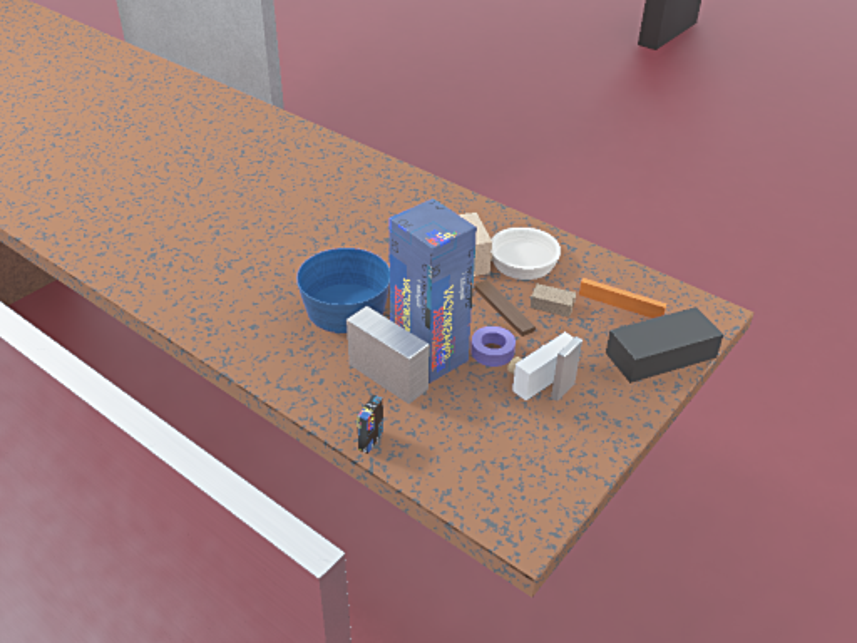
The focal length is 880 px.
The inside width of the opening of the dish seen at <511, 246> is 9.1 centimetres.
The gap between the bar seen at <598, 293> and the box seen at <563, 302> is 2.2 centimetres.
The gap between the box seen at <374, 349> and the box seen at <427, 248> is 0.8 centimetres.
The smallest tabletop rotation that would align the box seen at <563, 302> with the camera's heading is 71 degrees.
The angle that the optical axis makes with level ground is 40 degrees.
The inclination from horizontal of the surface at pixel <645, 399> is 0 degrees.
